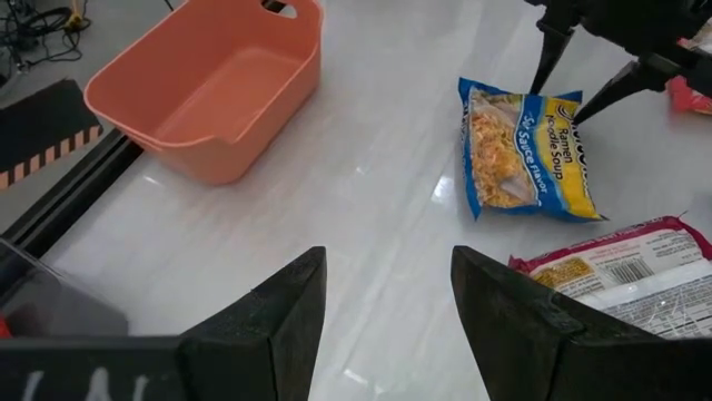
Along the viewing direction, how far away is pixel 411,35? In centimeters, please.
42.7 centimeters
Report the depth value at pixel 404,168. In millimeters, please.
333 millimeters
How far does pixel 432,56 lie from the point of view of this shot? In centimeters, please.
40.6 centimeters
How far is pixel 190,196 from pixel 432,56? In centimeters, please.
29.7 centimeters
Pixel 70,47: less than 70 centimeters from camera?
nope
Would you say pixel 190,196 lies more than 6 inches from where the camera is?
yep
